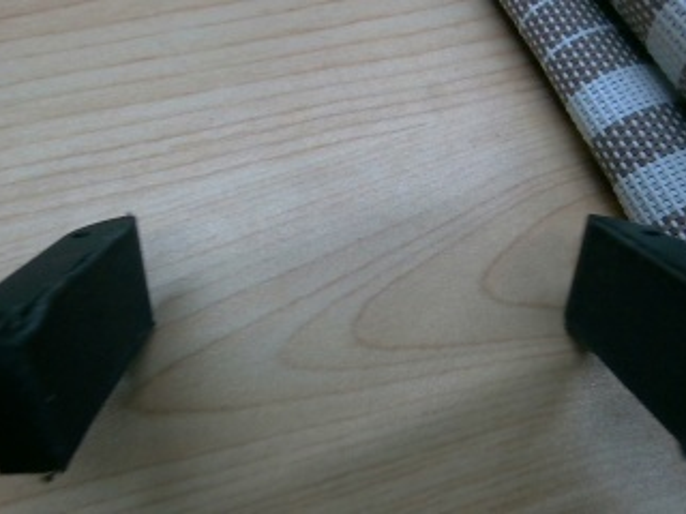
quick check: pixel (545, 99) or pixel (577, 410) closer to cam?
Pixel (577, 410)

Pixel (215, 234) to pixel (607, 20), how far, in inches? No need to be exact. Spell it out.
Four inches

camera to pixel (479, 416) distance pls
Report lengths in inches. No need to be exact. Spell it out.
Four inches

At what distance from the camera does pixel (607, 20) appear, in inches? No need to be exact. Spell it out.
Five inches

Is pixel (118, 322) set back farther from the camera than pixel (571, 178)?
No

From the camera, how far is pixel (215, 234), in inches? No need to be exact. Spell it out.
Four inches

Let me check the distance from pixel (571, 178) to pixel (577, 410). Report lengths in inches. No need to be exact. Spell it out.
Two inches

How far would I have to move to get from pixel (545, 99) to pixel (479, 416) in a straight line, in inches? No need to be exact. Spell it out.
Three inches

